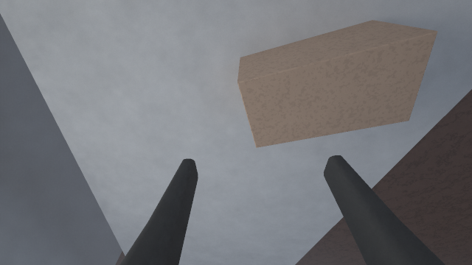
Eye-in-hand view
fingertips → the box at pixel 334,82 - 93 mm
fingers to the spot at pixel 50,99 forward along the gripper's axis - 156 mm
the spot at pixel 182,97 ahead of fingertips along the gripper's pointing direction - 149 mm
the spot at pixel 139,157 distance from fingertips - 278 mm
